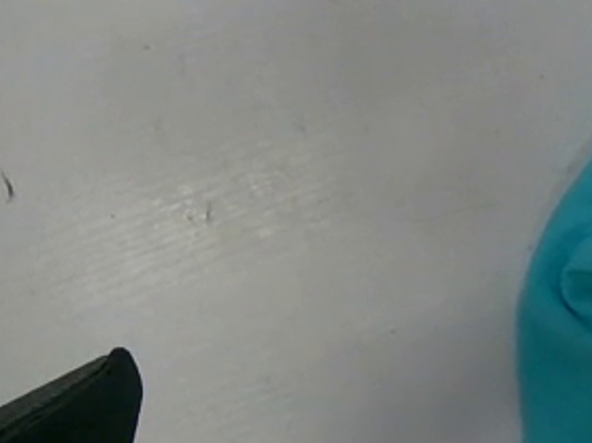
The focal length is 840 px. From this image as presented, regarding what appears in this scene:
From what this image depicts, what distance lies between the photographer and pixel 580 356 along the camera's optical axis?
31.5cm

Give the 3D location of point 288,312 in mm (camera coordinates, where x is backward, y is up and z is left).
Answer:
(-339, -37, 2)

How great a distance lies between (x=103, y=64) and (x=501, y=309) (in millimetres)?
188

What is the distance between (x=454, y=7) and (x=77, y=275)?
0.612 feet

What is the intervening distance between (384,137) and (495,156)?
46 mm

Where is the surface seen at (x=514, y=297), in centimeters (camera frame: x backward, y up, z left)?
(-33.2, -3.1, -8.9)

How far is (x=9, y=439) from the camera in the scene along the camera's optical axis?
10.7 cm

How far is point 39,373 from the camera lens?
346mm

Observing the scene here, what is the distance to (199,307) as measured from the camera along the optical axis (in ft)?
1.12

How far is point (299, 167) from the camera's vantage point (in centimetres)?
34.2

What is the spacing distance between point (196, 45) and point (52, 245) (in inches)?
3.88

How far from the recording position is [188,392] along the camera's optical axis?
340 mm

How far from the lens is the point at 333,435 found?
335 mm

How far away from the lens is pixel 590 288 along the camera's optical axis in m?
0.31

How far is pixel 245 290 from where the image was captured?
0.34 metres

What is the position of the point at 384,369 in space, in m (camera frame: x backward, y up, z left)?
(-0.335, -0.060, -0.036)

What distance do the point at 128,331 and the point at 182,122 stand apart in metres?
0.09

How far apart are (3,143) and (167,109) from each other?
0.217 ft
